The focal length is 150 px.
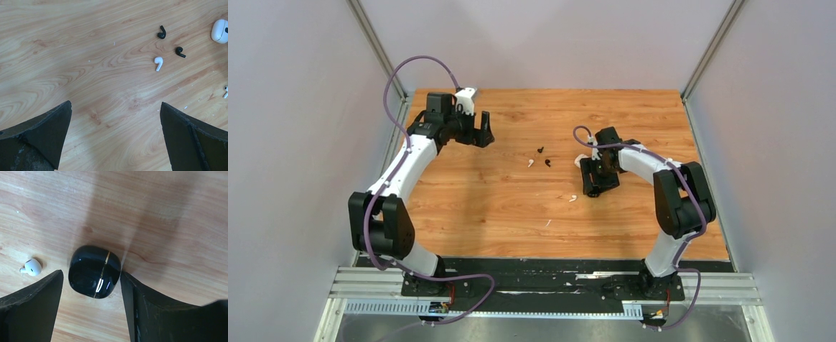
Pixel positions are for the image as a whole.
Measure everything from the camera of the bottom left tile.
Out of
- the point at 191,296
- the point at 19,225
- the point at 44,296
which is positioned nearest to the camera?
the point at 44,296

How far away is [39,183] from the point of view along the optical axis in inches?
4.29

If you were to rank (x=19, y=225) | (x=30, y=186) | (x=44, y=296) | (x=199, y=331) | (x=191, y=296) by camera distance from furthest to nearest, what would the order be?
(x=191, y=296) → (x=19, y=225) → (x=30, y=186) → (x=44, y=296) → (x=199, y=331)

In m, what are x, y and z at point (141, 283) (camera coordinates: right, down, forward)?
(0.018, 0.018, 0.105)

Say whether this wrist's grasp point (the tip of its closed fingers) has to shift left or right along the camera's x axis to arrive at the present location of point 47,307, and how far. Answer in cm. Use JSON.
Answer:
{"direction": "left", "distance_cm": 2.1}

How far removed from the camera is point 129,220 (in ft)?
0.39

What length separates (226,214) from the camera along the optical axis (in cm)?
10.9

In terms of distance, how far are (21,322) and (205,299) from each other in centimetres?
16.1

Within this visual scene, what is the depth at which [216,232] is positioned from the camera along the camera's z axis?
0.12 meters

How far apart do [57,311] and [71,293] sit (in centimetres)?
6.6

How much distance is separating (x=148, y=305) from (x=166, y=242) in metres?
0.07

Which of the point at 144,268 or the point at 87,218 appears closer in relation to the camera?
the point at 87,218

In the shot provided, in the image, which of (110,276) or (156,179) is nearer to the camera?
(156,179)

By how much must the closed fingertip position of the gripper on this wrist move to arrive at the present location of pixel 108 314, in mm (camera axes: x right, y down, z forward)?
(15, 57, 47)

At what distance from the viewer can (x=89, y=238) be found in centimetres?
13.2

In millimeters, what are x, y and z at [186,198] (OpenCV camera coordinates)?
(48, -39, 106)

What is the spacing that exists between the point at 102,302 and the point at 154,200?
0.13 meters

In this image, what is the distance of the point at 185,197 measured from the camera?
10.6 cm

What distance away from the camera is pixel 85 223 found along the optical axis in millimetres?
125

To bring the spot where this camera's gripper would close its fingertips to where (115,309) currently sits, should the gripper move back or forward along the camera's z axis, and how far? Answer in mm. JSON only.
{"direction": "forward", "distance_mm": 39}

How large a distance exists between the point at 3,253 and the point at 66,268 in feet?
0.24

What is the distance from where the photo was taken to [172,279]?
5.85 inches

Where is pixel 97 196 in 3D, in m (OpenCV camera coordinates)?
(-0.012, -0.044, 0.111)

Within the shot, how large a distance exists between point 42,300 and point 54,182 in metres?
0.08

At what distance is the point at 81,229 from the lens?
12.8 centimetres

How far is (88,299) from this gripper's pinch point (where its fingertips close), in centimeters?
5.1

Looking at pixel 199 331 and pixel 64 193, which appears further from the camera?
pixel 64 193
